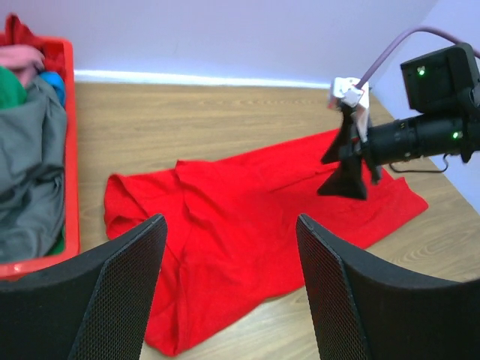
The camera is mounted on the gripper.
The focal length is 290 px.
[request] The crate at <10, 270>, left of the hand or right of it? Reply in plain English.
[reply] The answer is left.
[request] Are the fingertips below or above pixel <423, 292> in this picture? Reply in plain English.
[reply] In the picture, the fingertips are above pixel <423, 292>.
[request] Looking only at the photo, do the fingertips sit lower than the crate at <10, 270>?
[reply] No.
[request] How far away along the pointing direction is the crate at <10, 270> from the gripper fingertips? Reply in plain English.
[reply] About 0.038 m.
